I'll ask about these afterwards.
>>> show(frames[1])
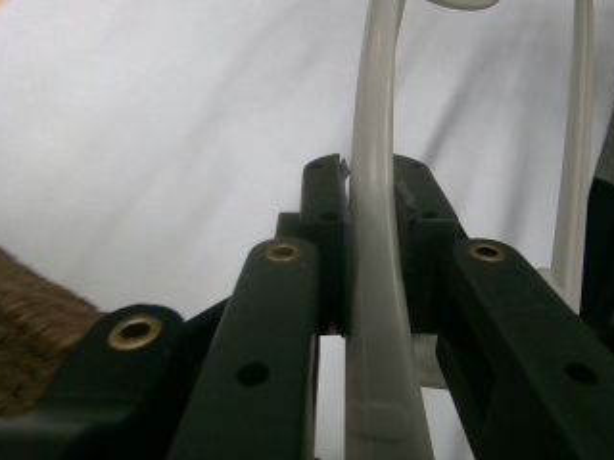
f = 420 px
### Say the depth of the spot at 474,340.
7.3 cm

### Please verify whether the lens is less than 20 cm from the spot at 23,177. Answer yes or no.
no

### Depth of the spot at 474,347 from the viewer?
7.4 cm

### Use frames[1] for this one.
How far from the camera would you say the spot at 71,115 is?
32.3 cm

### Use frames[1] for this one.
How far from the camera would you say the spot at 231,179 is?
30.9 cm

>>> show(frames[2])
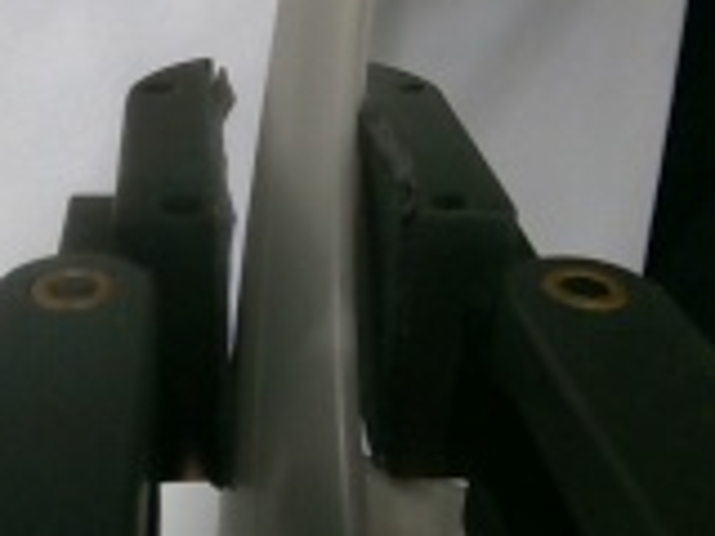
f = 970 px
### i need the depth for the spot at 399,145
9.5 cm

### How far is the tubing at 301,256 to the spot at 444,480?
2.5 cm

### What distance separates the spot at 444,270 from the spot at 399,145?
1.5 cm

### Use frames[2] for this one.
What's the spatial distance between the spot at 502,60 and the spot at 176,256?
17.2 cm

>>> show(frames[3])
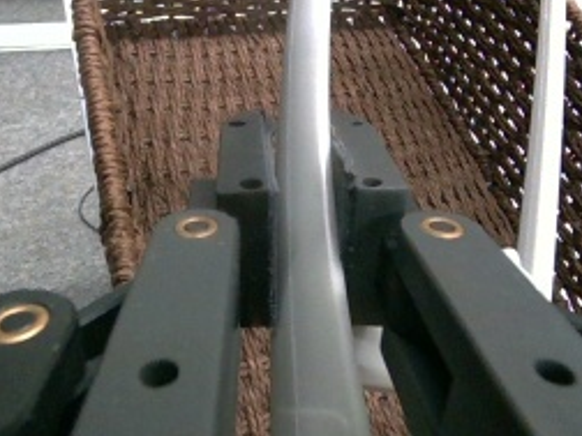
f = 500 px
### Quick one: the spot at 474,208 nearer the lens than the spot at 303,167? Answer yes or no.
no

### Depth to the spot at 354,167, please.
9.5 cm

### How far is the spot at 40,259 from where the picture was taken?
108.4 cm

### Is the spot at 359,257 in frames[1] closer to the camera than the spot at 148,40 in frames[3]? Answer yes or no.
yes

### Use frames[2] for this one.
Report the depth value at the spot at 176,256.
8.6 cm

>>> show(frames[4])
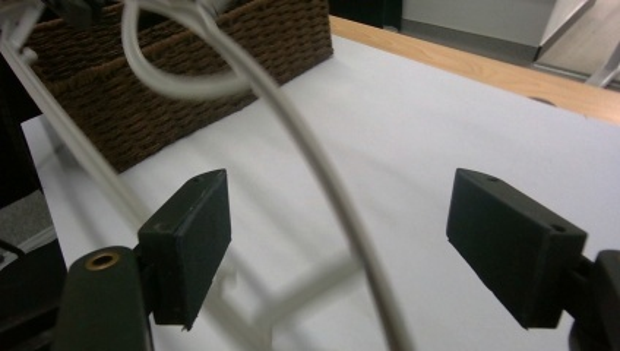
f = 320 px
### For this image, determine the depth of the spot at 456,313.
22.6 cm

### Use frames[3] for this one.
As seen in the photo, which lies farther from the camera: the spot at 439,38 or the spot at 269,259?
the spot at 439,38

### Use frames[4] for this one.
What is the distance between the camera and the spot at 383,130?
37.1 cm

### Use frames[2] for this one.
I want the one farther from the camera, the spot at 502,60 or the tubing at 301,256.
the spot at 502,60

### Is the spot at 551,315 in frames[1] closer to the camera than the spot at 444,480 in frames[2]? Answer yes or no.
yes

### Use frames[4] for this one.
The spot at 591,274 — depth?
6.5 cm

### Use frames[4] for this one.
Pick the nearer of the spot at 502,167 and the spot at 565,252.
the spot at 565,252

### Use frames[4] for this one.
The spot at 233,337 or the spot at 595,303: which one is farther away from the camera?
the spot at 233,337

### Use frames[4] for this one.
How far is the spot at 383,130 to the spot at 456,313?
21.0 cm

